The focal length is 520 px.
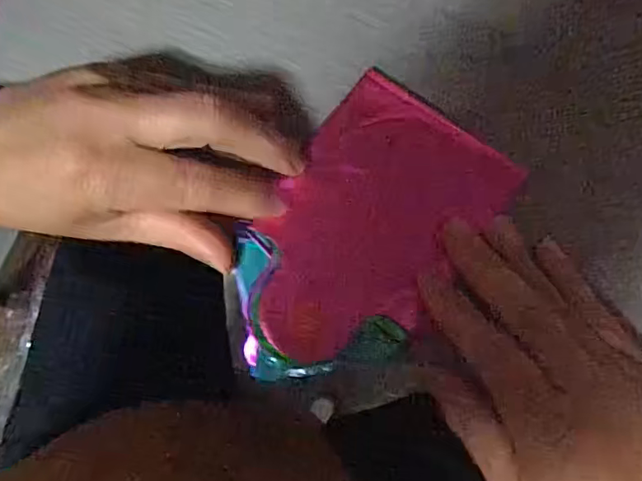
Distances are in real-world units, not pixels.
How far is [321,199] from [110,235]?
0.09m

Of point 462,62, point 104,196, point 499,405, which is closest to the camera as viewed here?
point 104,196

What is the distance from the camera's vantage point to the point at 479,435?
221 mm

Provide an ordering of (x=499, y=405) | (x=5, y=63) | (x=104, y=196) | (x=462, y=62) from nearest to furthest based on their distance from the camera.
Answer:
(x=104, y=196), (x=499, y=405), (x=5, y=63), (x=462, y=62)

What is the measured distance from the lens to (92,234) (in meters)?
0.20

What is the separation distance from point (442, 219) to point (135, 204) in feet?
0.44

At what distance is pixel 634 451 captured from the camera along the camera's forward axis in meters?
0.19

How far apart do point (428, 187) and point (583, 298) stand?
8.2 centimetres

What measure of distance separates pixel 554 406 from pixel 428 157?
0.12 metres

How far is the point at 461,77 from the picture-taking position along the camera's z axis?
1.060ft

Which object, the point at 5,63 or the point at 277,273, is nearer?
the point at 277,273

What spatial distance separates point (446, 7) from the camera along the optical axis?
12.21 inches

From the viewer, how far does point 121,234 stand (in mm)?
209

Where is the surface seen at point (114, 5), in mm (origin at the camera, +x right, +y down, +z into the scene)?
(-107, -123, 268)

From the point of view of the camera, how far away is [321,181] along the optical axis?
23.7cm

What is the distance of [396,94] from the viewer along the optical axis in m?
0.24

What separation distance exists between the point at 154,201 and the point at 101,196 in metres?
0.02

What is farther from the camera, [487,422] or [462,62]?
[462,62]

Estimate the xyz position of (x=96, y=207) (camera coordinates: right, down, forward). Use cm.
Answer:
(-8.6, -1.2, 19.6)

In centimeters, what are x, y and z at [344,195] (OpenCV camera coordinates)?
(1.1, -2.1, 23.9)

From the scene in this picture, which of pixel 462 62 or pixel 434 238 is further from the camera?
pixel 462 62

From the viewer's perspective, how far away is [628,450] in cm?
19.5
